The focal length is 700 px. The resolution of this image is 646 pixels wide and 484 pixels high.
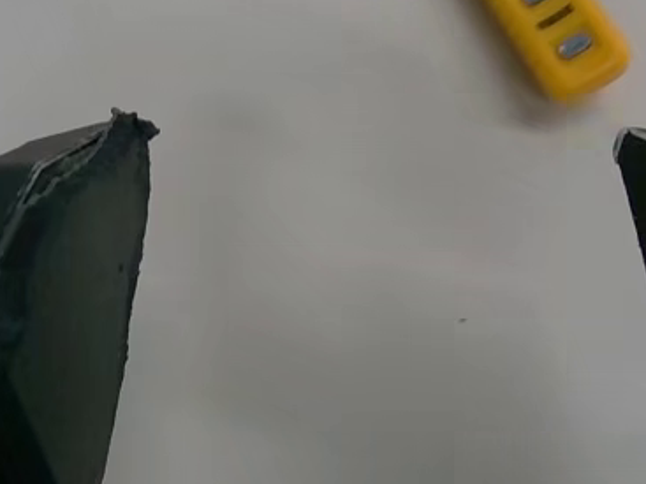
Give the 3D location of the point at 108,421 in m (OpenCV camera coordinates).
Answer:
(-0.024, 0.020, 0.080)

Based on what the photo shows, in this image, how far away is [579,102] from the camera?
0.142 m

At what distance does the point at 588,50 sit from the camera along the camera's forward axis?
0.140m

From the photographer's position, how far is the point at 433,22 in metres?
0.156

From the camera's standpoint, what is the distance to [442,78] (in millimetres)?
151

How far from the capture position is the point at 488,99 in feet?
0.481

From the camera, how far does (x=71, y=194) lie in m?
0.069

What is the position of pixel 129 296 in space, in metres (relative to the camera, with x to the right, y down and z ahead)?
(-0.025, 0.007, 0.091)

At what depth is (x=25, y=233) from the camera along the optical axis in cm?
6.3

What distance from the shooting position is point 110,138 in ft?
0.278

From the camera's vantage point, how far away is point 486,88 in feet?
0.484
